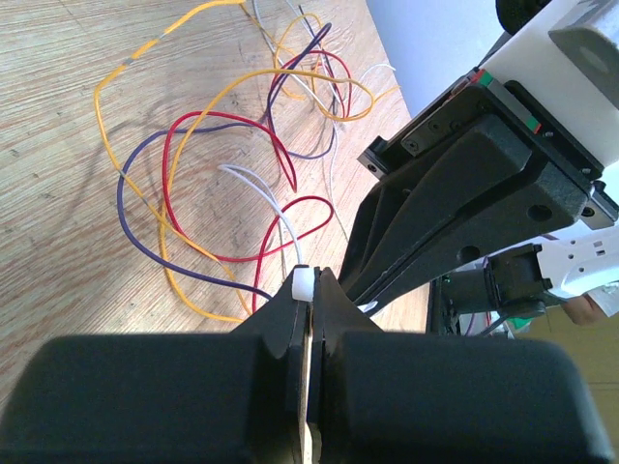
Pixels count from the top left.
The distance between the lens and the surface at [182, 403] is 0.031 metres.
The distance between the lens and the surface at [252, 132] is 0.250 metres.
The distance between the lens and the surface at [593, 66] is 0.112 metres.
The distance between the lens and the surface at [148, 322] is 0.157 metres.
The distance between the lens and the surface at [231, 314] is 0.198 metres.
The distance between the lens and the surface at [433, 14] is 0.616 metres.
